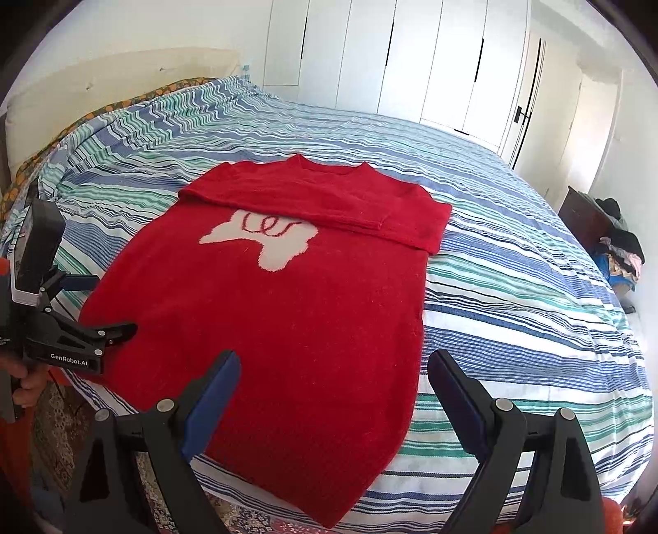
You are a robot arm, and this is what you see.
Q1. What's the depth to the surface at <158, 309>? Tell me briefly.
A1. The surface at <158, 309> sits about 0.18 m away.

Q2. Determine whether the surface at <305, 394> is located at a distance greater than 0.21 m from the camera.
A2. No

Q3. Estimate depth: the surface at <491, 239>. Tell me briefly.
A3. About 0.34 m from the camera.

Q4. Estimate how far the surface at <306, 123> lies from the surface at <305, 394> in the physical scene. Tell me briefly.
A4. About 1.03 m apart.

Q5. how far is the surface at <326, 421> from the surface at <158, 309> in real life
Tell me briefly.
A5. Straight line: 0.16 m.

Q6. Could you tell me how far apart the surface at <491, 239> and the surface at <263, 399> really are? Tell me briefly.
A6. The distance is about 0.38 m.

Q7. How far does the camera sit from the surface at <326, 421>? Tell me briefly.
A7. About 0.13 m.

